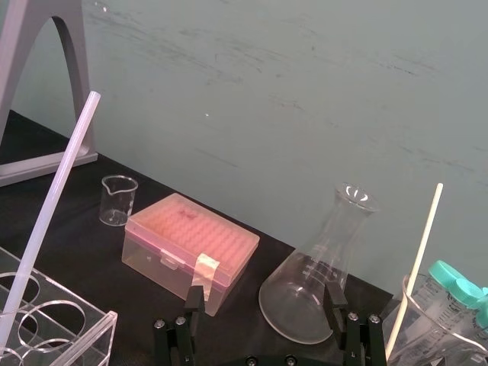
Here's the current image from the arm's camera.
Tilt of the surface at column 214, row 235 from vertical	88 degrees
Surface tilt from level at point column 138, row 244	88 degrees
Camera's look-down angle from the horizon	24 degrees
